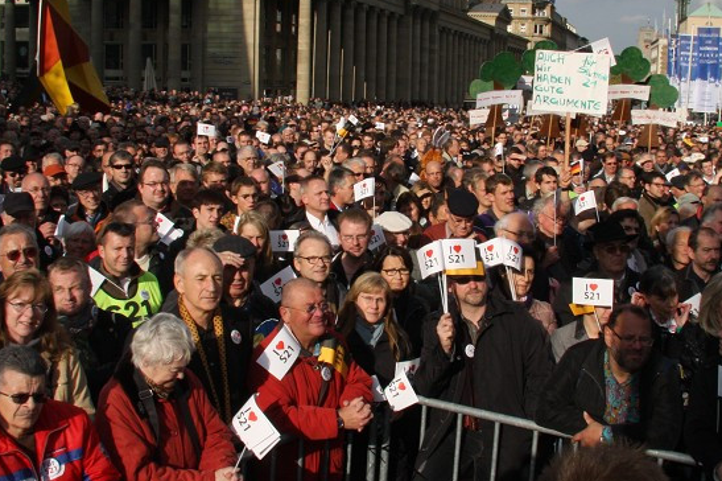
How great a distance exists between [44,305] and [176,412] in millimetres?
981

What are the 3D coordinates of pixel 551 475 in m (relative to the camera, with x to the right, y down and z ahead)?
(0.57, 0.70, 2.52)

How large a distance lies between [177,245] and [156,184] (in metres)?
1.14

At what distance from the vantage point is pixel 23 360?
348 centimetres

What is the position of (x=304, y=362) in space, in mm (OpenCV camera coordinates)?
(-300, 650, 4546)

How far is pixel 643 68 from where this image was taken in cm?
2799

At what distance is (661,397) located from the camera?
4.17m

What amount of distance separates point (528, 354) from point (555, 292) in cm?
212

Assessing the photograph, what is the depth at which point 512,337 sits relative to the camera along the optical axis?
4852 mm

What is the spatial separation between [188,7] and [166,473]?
63413 mm

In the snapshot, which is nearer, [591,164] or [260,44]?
[591,164]

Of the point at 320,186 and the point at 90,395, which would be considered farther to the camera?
the point at 320,186

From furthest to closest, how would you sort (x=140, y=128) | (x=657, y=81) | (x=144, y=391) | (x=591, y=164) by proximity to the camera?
1. (x=657, y=81)
2. (x=140, y=128)
3. (x=591, y=164)
4. (x=144, y=391)

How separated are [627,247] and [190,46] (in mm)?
60708

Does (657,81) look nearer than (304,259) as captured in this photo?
No

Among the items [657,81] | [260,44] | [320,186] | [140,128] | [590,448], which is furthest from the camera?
[260,44]

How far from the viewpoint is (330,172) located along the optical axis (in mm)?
9133

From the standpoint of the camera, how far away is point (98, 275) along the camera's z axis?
18.7 ft

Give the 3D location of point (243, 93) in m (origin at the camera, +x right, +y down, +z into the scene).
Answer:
(-8.64, -10.88, 61.64)

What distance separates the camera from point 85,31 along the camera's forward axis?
61656 mm

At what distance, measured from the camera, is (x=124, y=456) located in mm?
3800

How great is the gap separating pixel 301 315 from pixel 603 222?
279 cm

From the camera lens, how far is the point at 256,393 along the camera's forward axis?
14.5ft
